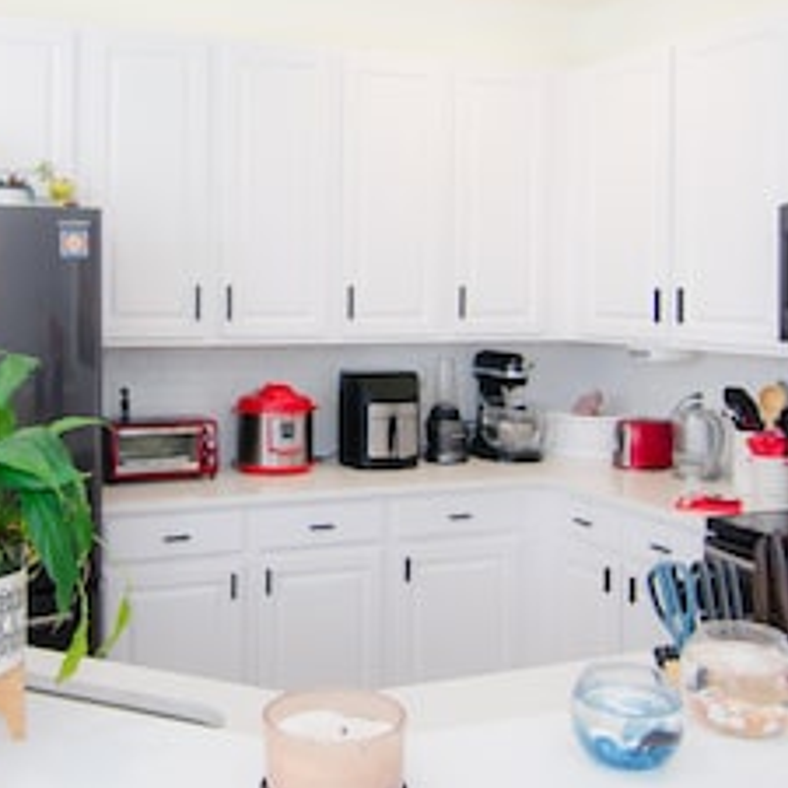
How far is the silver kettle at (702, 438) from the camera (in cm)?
378.3
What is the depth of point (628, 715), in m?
1.23
